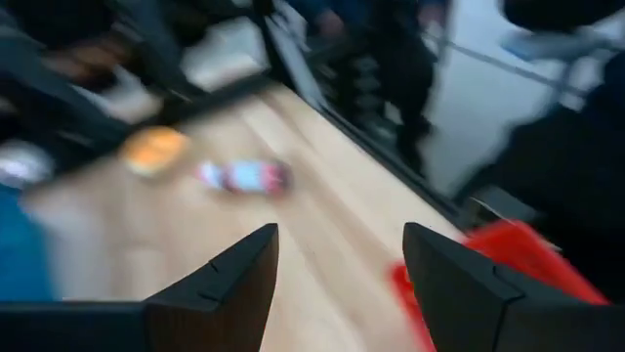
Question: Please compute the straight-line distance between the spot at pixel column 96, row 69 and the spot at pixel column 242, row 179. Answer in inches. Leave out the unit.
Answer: 7.6

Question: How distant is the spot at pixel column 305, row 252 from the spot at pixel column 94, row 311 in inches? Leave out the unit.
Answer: 11.5

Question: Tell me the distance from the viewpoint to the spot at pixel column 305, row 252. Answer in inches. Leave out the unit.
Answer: 12.6

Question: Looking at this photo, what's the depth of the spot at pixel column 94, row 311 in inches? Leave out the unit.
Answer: 1.4

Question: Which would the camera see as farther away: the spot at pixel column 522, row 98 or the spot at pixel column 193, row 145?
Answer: spot at pixel column 522, row 98

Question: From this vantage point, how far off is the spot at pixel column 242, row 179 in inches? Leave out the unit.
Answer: 15.0

